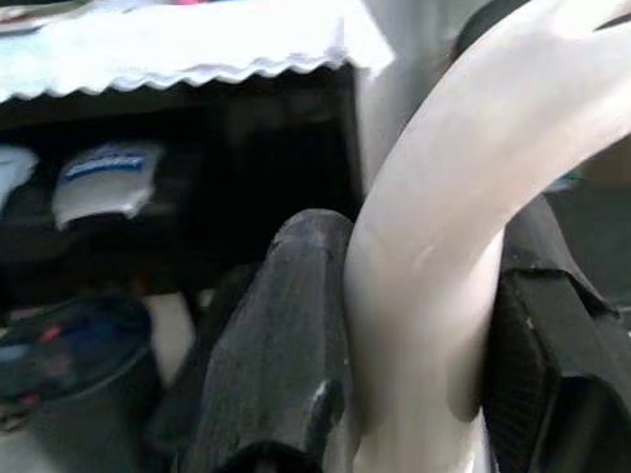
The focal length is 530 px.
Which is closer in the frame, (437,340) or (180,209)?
(437,340)

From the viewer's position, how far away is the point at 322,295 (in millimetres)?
67

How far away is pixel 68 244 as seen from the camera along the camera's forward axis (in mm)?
915

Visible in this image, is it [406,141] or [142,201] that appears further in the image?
[142,201]

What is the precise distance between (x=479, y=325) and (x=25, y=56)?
95.6 cm

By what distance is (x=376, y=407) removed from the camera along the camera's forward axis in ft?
0.244

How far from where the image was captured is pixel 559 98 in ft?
0.245

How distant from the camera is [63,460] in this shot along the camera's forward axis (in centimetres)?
89.8

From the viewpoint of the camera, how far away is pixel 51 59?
845 millimetres

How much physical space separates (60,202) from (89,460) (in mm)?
433

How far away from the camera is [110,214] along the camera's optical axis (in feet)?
2.872

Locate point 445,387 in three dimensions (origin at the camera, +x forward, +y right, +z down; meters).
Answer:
(0.072, 0.018, 0.021)

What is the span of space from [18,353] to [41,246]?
181 mm

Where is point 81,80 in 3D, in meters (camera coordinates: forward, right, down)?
(0.854, -0.369, -0.248)

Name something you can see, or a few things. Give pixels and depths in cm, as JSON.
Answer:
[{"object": "pale dustpan handle", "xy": [449, 258], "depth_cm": 6.1}]

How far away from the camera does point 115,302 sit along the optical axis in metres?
0.978

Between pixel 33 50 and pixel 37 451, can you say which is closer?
pixel 33 50
